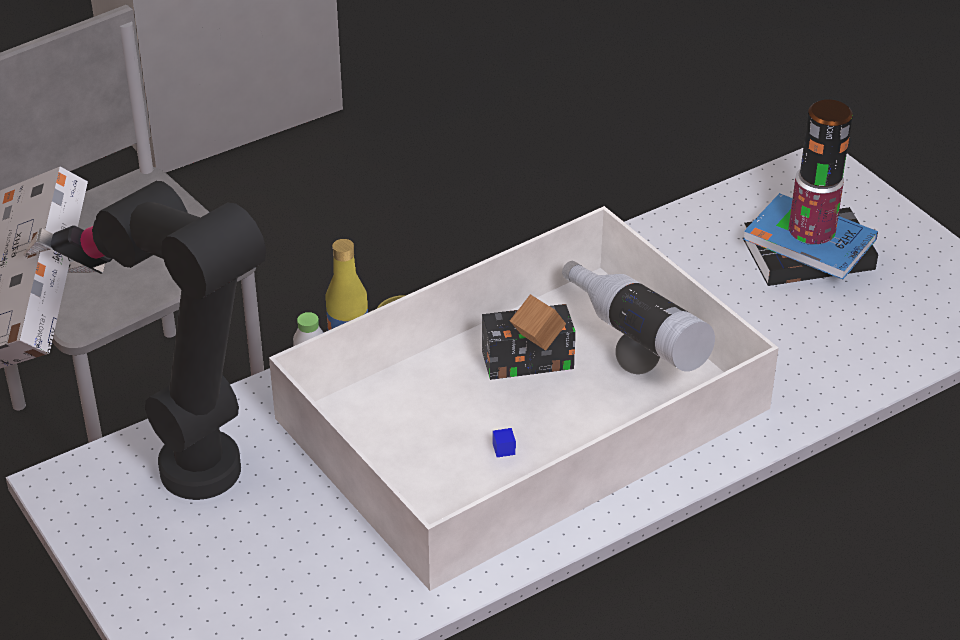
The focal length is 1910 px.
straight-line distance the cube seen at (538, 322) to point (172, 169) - 224 cm
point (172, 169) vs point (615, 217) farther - point (172, 169)
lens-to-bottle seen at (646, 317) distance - 271 cm
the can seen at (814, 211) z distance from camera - 294 cm
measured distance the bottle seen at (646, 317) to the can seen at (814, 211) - 40 cm
